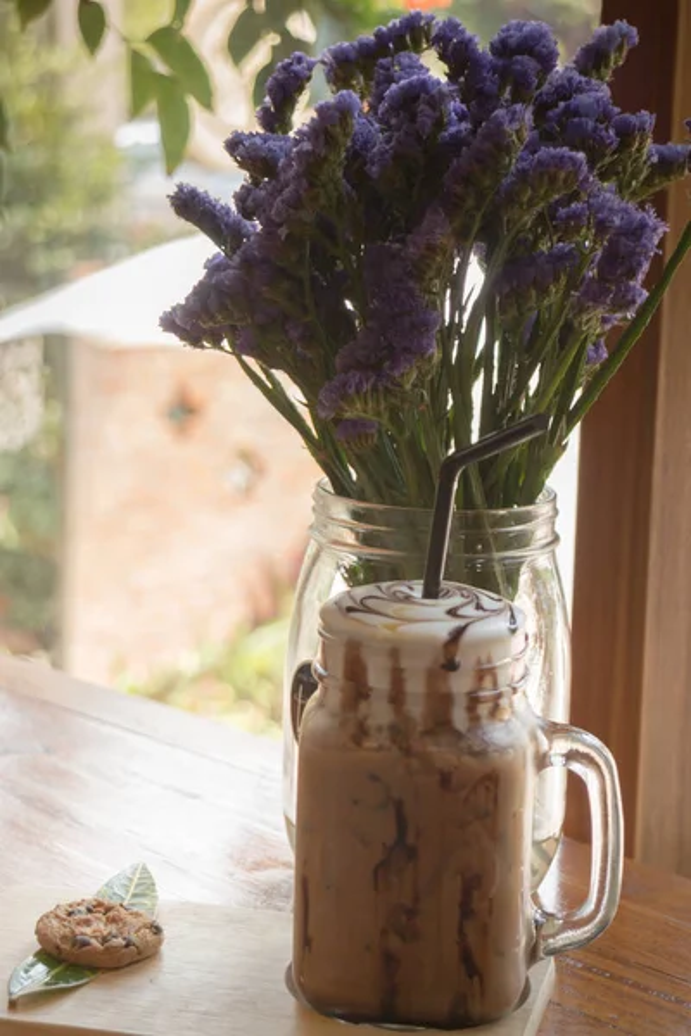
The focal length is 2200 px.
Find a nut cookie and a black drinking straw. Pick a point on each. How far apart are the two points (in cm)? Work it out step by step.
Nut cookie: at (99, 933), depth ≈ 79.5 cm
Black drinking straw: at (451, 484), depth ≈ 73.6 cm
Gap in the image plane ≈ 20.4 cm
Depth gap = 79.5 - 73.6 = 5.9 cm
Total distance = √(gap in the image plane² + depth gap²) = √(20.4² + 5.9²) = 21.2 cm
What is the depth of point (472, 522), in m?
0.81
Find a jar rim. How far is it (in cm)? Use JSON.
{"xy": [458, 513], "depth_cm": 80.7}
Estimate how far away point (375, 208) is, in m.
0.80
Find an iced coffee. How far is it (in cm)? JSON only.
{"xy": [417, 812], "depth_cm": 72.1}
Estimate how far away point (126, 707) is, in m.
1.10
